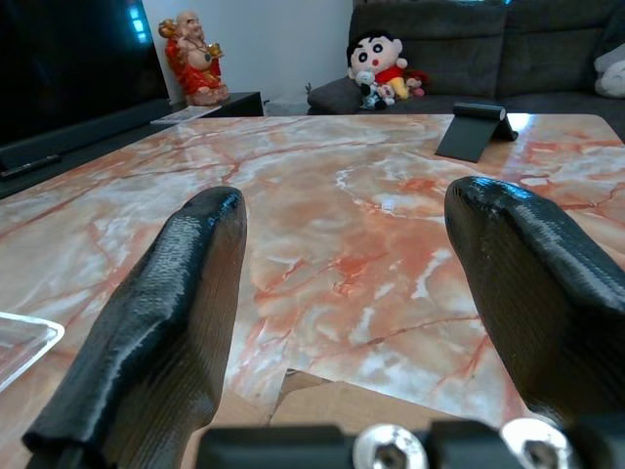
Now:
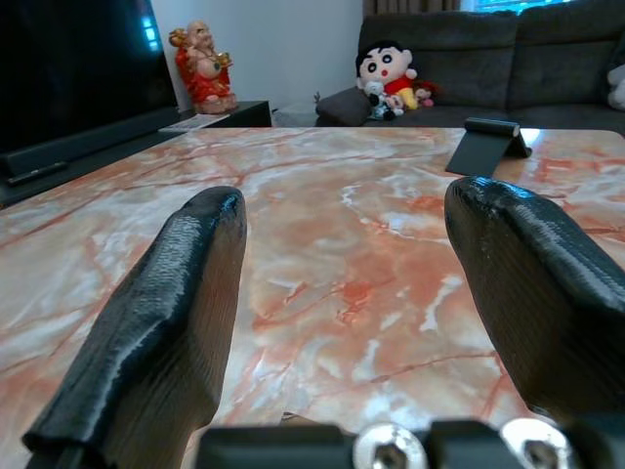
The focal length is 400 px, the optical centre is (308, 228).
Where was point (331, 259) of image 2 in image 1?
[327, 237]
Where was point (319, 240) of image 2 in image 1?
[315, 221]
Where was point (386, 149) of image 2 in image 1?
[377, 136]
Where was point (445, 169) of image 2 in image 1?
[435, 153]
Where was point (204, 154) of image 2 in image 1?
[199, 143]
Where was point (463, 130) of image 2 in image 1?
[452, 115]
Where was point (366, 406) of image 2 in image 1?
[363, 365]
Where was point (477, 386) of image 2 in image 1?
[463, 344]
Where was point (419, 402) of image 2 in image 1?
[411, 359]
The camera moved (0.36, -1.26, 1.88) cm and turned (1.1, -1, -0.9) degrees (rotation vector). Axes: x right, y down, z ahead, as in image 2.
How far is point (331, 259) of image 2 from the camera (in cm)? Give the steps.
In image 1: (327, 237)
Lens distortion: small
Corrected for the turn = (327, 237) rotated by (-1.1, 1, 0.9) degrees = (334, 245)
Parallax in y = 245 - 259 = -14 px
Pixels from centre = 245 - 228 = 17 px
Depth = (focal length * move down - pixels from centre * move ahead) / parallax = (400 * (-1.26) - 17 * 1.88) / (-14) = (-504 - 31.96) / (-14) = -535.96 / (-14) = 38.3 cm
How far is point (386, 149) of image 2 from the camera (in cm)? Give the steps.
In image 1: (377, 136)
Lens distortion: small
Corrected for the turn = (377, 136) rotated by (-1.1, 1, 0.9) degrees = (385, 145)
Parallax in y = 145 - 149 = -4 px, too small to triangulate
Estimated depth ≈ 66.9 cm
